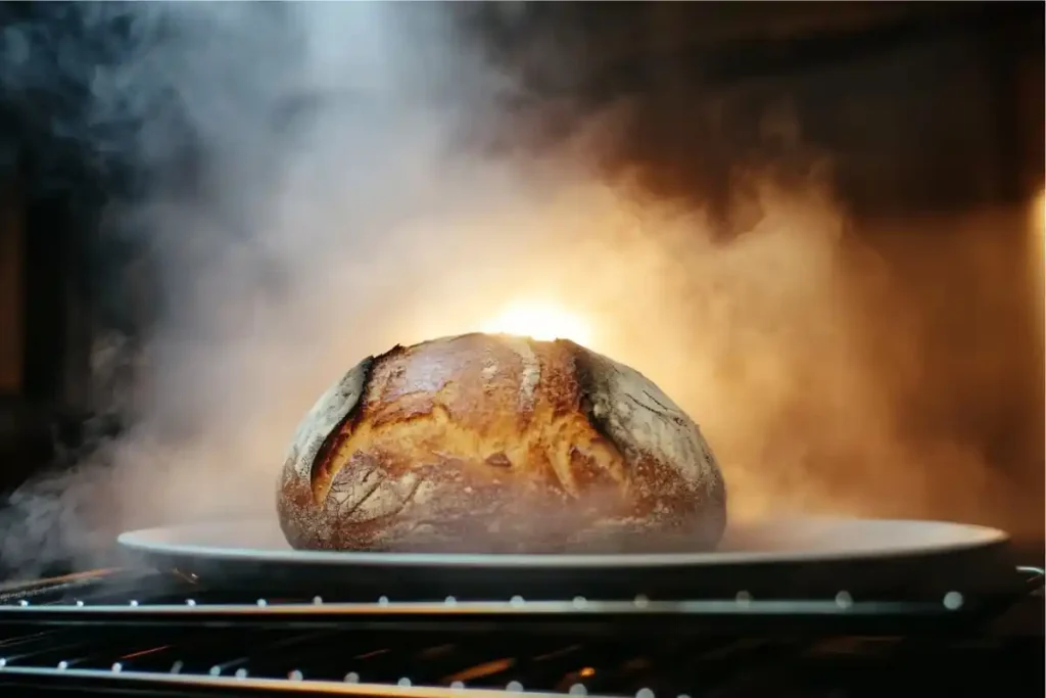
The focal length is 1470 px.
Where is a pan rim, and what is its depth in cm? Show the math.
Pixel: (562, 561)
Edges: (129, 549), (1007, 536)
Span in pixels = sqrt((1007 - 129)^2 + (549 - 536)^2) = 878 px
True span ≈ 34.9 cm
Depth = focal length * true span / span in pixels = 1470 * 34.9 / 878 = 58.4 cm
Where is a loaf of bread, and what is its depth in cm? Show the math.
Pixel: (500, 456)
Edges: (290, 450), (716, 466)
Span in pixels = sqrt((716 - 290)^2 + (466 - 450)^2) = 426 px
True span ≈ 19.9 cm
Depth = focal length * true span / span in pixels = 1470 * 19.9 / 426 = 68.7 cm
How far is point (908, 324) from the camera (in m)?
0.647
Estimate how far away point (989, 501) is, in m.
0.620
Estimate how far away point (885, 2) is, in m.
0.653
